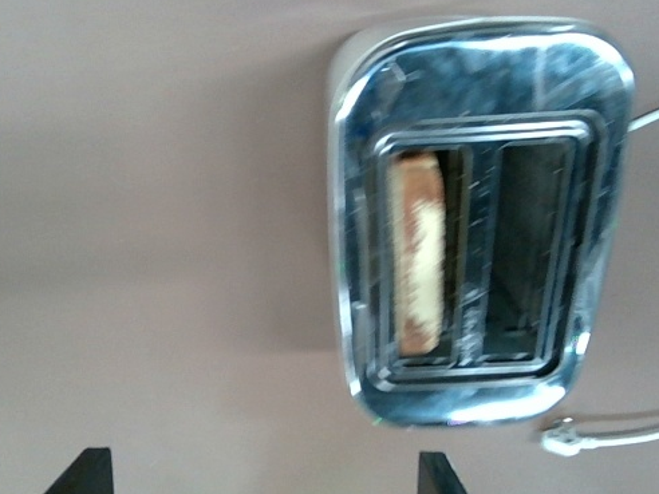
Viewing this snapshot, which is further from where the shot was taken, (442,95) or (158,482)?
(158,482)

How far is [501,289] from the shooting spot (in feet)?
1.27

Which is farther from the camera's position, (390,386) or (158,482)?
(158,482)

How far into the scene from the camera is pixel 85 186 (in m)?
0.46

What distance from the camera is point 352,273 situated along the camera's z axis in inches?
12.00

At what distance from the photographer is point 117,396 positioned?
0.55 metres

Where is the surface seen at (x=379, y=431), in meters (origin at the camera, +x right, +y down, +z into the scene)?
(0.057, 0.211, 0.583)

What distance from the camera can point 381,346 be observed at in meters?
0.33

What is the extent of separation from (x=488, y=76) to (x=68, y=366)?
1.633ft

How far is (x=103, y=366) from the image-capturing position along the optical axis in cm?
53.6

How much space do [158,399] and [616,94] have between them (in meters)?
0.50

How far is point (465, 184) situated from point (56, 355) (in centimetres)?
46.2

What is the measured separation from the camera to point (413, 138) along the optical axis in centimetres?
26.7

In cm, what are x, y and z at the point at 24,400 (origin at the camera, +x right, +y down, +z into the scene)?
(-34.1, 17.2, 55.2)

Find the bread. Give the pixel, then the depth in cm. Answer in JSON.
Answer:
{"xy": [415, 252], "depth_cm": 25.4}

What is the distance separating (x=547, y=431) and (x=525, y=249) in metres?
0.34

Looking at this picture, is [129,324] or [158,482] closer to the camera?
[129,324]

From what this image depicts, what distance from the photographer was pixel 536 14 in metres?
0.42
